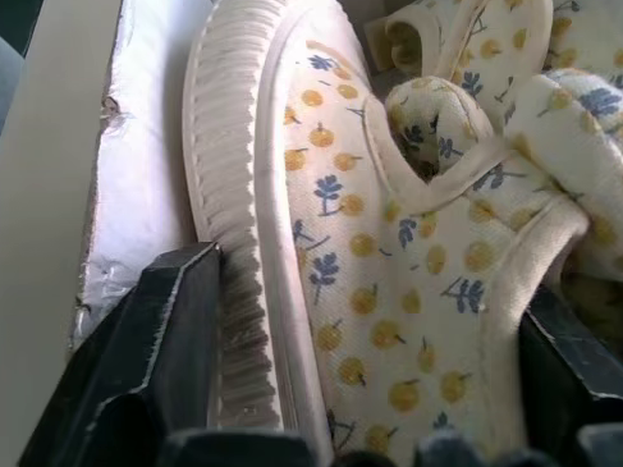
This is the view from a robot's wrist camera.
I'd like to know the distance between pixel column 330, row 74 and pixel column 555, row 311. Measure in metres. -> Close to 0.076 m.
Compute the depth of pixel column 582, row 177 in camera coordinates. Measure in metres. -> Its depth is about 0.079 m.
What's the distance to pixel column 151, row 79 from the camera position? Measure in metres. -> Its depth is about 0.116 m.
